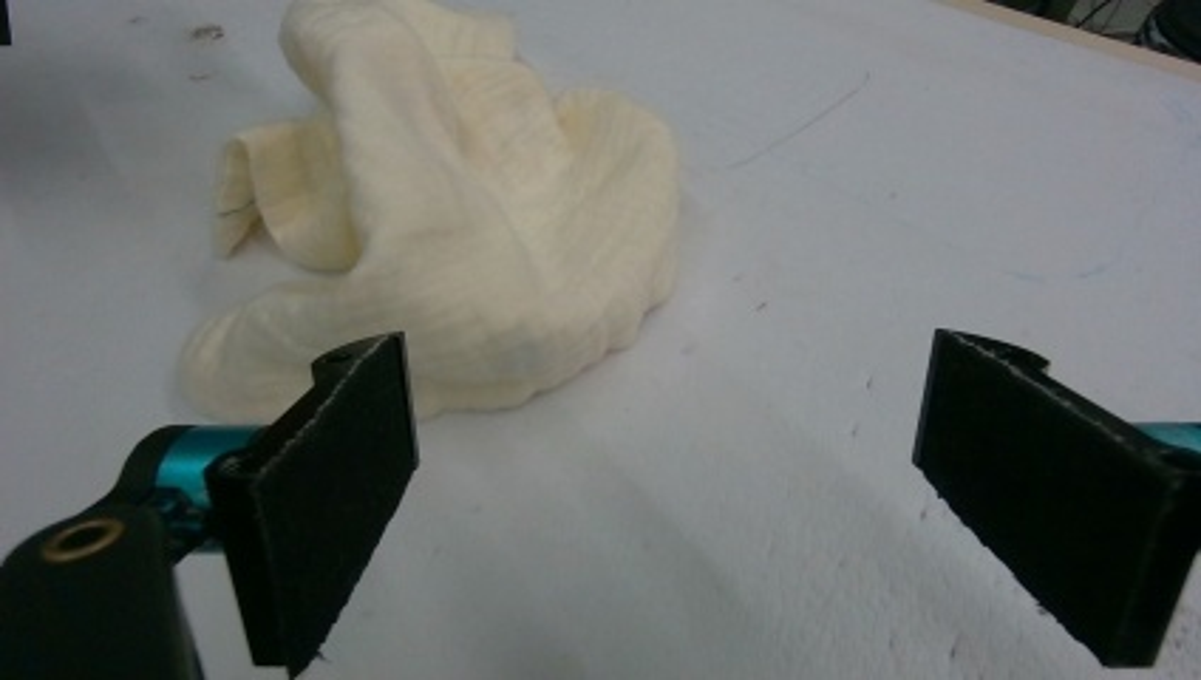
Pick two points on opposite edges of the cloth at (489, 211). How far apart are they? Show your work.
True size ≈ 15.9 cm
Edges: (216, 211), (678, 211)
Size in pixels = 678 − 216 = 462 px
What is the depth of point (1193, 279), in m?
0.214
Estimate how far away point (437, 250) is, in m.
0.147
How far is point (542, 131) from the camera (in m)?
0.227
